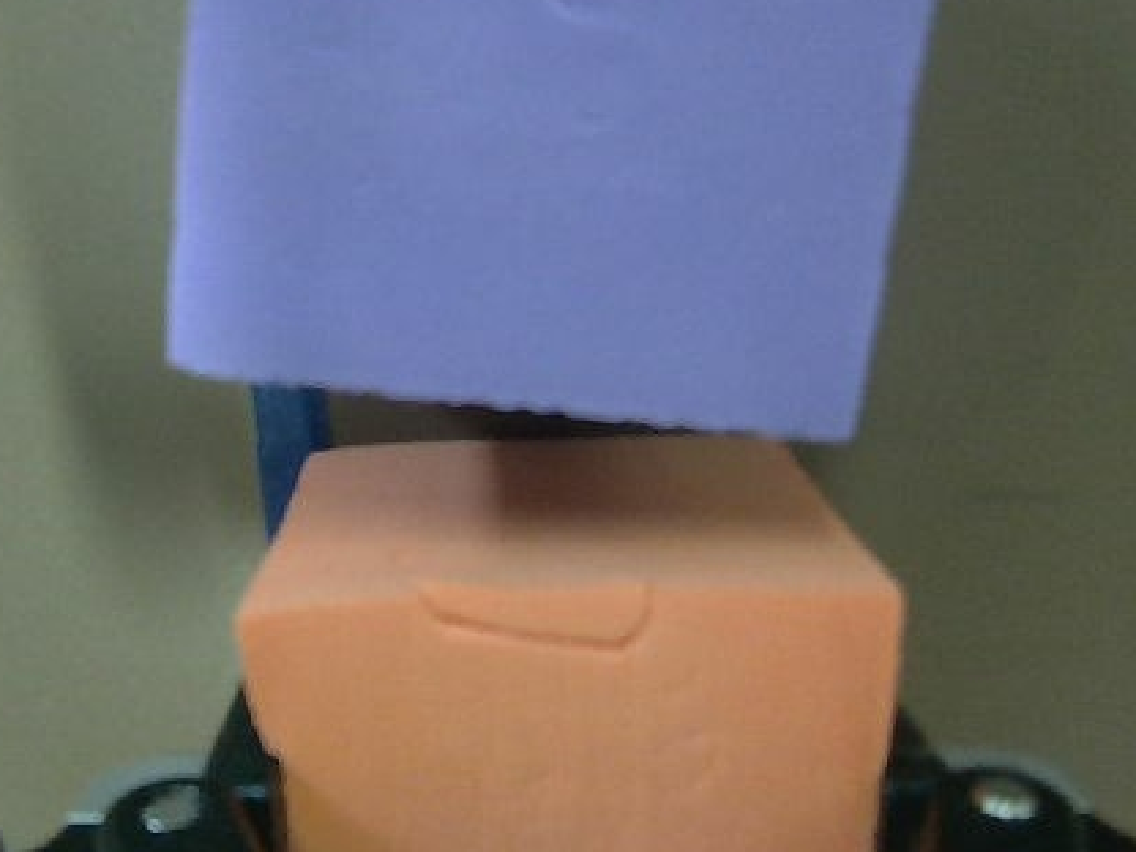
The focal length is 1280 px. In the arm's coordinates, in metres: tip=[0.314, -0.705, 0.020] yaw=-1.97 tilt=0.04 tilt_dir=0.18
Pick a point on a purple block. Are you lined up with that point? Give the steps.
Purple block: pixel (563, 61)
Spot straight below the gripper: (554, 680)
Gap right in the picture ≈ 0.000 m
Gap up in the picture ≈ 0.072 m
Picture right, in the arm's axes = (cos(yaw), sin(yaw)) = (cos(-1.97), sin(-1.97)) = (-0.389, -0.921)
Picture up, in the arm's axes = (-sin(yaw), cos(yaw)) = (0.921, -0.389)
Move = gap right × picture right + gap up × picture up = 0.000 × (-0.389, -0.921) + 0.072 × (0.921, -0.389) = (0.066, -0.028) m
Target = tip + move = (0.314, -0.705) + (0.066, -0.028) = (0.380, -0.733) m
Length of the move = √(0.066² + (-0.028)²) = 0.072 m
Lined up (within 0.02 m)? 0.072 ≥ 0.02, so no
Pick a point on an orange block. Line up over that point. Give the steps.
Orange block: pixel (569, 733)
Spot straight below the gripper: (554, 680)
Gap right in the picture ≈ 0.001 m
Gap up in the picture ≈ 0.013 m, after correcting for the viewing angle (in raw pixels, the point is below the landing spot)
Picture right, in the arm's axes = (cos(yaw), sin(yaw)) = (cos(-1.97), sin(-1.97)) = (-0.389, -0.921)
Picture up, in the arm's axes = (-sin(yaw), cos(yaw)) = (0.921, -0.389)
Move = gap right × picture right + gap up × picture up = 0.001 × (-0.389, -0.921) + 0.013 × (0.921, -0.389) = (0.012, -0.006) m
Target = tip + move = (0.314, -0.705) + (0.012, -0.006) = (0.326, -0.711) m
Length of the move = √(0.012² + (-0.006)²) = 0.013 m
Already lined up (within 0.02 m)? 0.013 < 0.02, so yes
